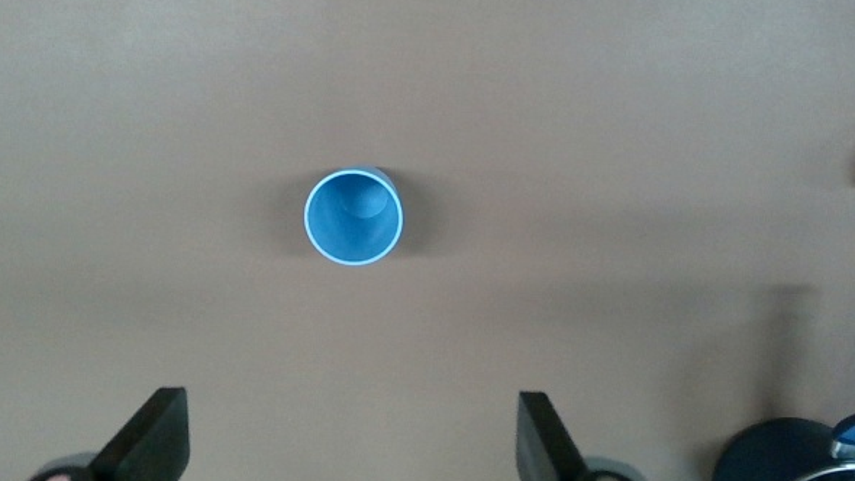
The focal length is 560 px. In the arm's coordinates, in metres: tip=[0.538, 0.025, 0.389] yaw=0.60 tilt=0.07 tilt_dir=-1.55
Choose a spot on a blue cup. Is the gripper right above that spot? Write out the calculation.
Blue cup: at (354, 213)
Going straight down, the gripper lands at: (394, 193)
Error right in the image ≈ -0.040 m
Error up in the image ≈ -0.020 m
Image right, in the arm's axes = (cos(yaw), sin(yaw)) = (cos(0.60), sin(0.60)) = (0.825, 0.565)
Image up, in the arm's axes = (-sin(yaw), cos(yaw)) = (-0.565, 0.825)
Move = error right × image right + error up × image up = -0.040 × (0.825, 0.565) + (-0.020) × (-0.565, 0.825) = (-0.022, -0.039) m
Target = tip + move = (0.538, 0.025) + (-0.022, -0.039) = (0.516, -0.014) m
Distance to move = √((-0.022)² + (-0.039)²) = 0.045 m
Lined up (within 0.02 m)? 0.045 ≥ 0.02, so no
